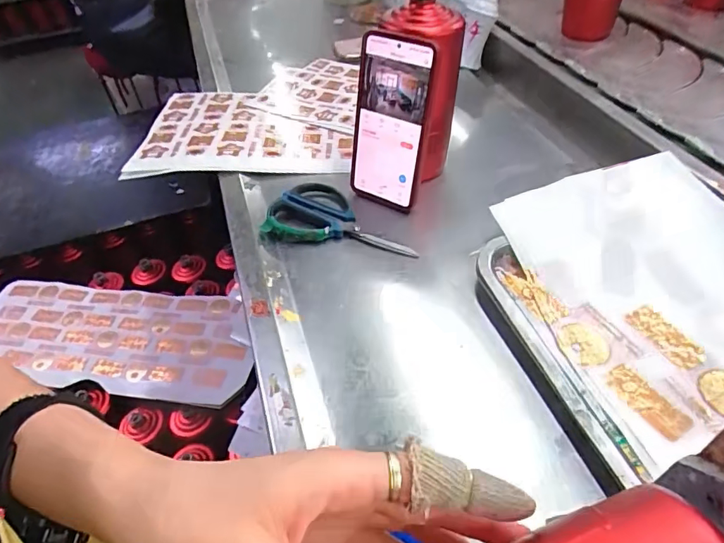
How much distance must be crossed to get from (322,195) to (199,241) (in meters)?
0.72

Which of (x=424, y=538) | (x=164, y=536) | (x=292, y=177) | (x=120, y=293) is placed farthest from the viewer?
(x=120, y=293)

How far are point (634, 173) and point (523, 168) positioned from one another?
129 millimetres

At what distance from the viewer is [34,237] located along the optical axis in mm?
1192

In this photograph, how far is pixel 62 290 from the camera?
1030 mm

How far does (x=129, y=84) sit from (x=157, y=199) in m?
0.63

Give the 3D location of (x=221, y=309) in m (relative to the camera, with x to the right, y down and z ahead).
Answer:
(-0.279, 0.075, 0.967)

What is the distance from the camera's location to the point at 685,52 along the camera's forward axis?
721mm

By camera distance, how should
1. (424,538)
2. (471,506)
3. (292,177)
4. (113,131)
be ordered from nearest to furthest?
(471,506) → (424,538) → (292,177) → (113,131)

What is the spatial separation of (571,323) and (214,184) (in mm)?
930

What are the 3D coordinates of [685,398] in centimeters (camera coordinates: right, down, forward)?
(23.8, 9.3, 35.9)

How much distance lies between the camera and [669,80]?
2.257 ft

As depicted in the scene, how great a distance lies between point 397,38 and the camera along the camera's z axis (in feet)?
1.49

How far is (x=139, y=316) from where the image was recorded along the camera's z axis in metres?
0.97

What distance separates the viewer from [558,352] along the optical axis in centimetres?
39.0

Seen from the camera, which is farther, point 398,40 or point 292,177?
point 292,177

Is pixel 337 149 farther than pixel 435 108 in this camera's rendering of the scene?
Yes

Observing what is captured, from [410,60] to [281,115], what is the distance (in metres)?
0.29

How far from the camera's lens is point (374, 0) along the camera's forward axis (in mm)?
1030

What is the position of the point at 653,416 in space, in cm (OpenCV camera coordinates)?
(20.9, 10.4, 35.0)

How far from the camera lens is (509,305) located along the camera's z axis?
40.9 cm

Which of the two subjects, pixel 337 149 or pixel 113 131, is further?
pixel 113 131

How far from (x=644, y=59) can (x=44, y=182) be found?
1.42 m
